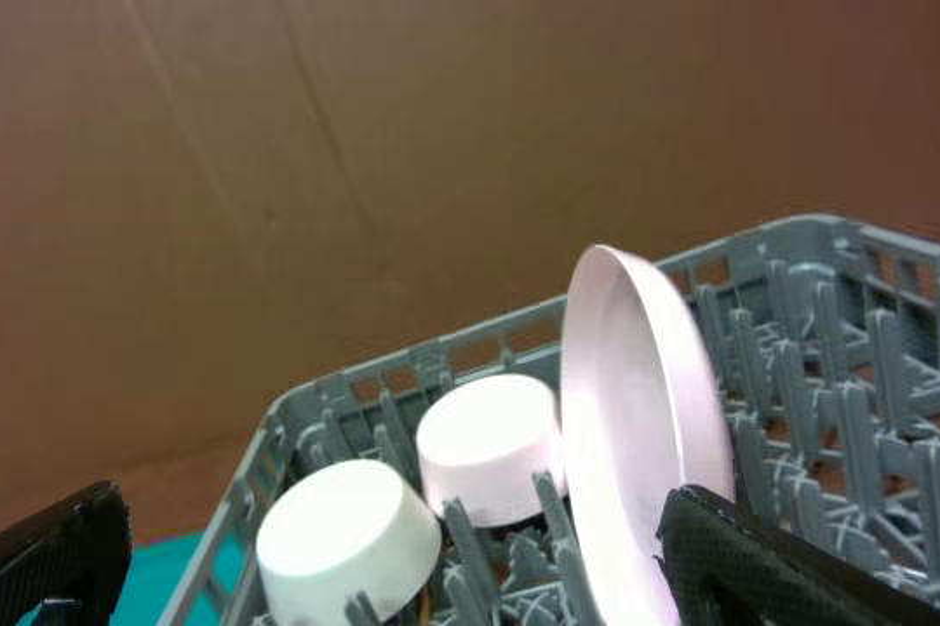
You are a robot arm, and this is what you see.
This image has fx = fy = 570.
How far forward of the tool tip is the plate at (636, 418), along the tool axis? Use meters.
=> 0.178 meters
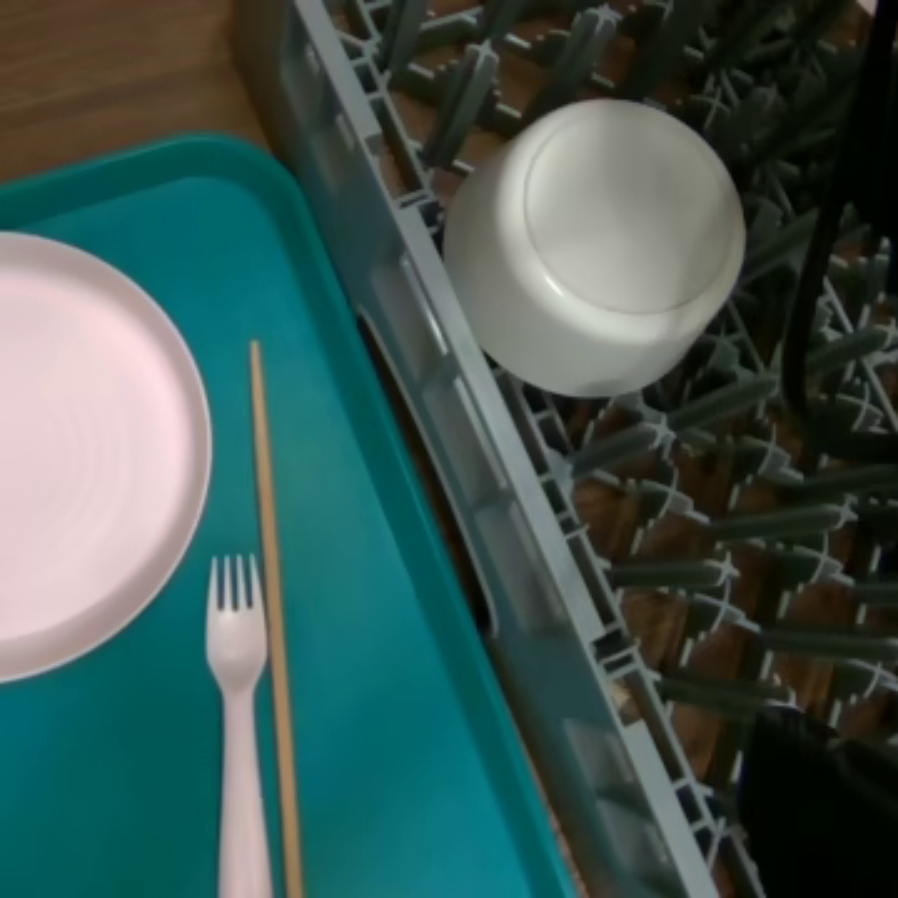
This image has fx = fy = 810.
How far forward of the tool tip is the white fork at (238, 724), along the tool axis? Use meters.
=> 0.177 meters
